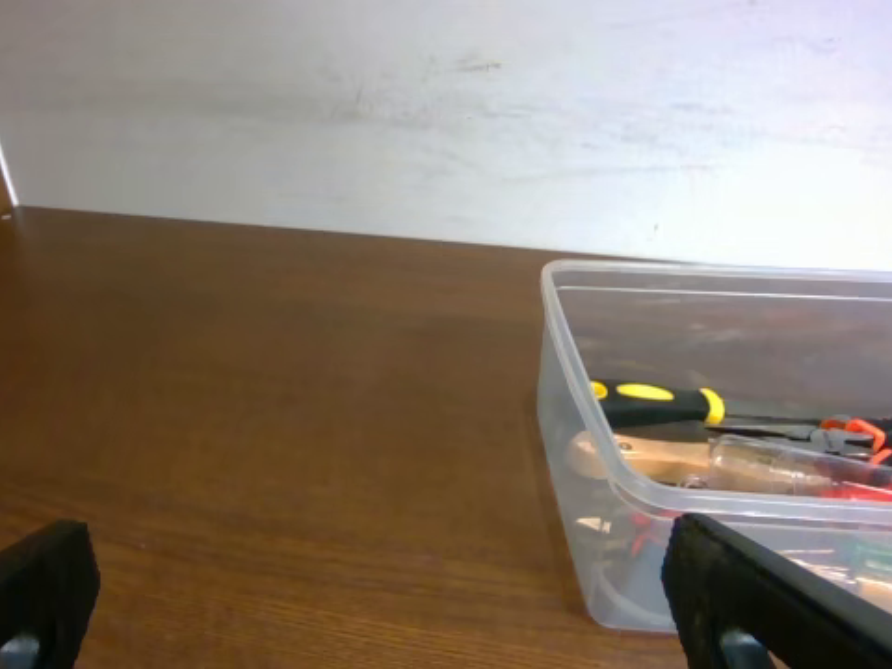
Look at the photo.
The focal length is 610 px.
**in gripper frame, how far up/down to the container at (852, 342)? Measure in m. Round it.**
down: 0.10

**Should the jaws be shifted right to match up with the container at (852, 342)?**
Yes.

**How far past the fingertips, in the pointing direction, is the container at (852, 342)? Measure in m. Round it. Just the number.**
0.27

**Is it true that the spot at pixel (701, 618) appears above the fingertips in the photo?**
No.

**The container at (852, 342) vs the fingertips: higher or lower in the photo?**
Higher.

